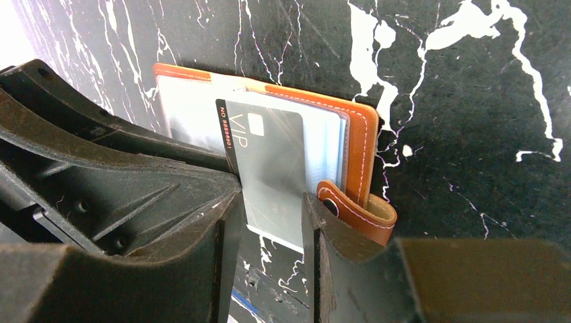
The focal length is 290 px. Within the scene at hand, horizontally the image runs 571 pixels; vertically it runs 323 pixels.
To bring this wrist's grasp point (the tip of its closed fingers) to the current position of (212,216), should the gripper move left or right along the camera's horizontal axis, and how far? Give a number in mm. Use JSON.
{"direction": "left", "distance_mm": 19}

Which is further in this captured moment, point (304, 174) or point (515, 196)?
point (304, 174)

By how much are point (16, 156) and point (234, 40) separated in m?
0.109

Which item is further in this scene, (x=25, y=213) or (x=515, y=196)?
(x=25, y=213)

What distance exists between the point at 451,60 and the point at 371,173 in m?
0.053

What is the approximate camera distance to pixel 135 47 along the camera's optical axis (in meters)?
0.224

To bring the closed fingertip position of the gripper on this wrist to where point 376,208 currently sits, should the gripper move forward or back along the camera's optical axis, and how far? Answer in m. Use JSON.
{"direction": "back", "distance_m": 0.022}

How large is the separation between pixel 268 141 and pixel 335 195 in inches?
1.71

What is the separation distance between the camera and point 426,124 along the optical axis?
0.104 metres

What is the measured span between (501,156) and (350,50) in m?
0.063

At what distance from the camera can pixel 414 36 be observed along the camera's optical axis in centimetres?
9.5

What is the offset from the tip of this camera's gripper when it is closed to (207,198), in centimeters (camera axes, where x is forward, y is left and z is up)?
(1.9, 3.7, -0.2)

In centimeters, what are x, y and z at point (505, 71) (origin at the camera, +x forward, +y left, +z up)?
(8.3, -6.3, 2.7)

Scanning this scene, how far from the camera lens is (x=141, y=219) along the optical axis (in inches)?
6.34

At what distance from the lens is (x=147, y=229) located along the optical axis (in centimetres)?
16.5

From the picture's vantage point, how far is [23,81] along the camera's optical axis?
0.446 feet

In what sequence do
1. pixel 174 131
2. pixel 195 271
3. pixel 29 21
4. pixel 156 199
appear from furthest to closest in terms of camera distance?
1. pixel 29 21
2. pixel 174 131
3. pixel 156 199
4. pixel 195 271

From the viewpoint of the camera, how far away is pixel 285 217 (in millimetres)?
169

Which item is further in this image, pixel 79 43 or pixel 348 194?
pixel 79 43

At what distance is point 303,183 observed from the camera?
0.485 ft

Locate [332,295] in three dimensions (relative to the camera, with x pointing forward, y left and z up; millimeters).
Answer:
(65, -10, -29)

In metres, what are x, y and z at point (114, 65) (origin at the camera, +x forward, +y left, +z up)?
(0.265, 0.157, 0.091)

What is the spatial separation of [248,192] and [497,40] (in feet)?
0.444

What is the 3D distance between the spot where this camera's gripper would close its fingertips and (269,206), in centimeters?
2.4

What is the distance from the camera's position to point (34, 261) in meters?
0.032

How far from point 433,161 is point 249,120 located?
0.279ft

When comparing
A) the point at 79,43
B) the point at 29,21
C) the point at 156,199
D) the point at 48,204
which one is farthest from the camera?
the point at 29,21
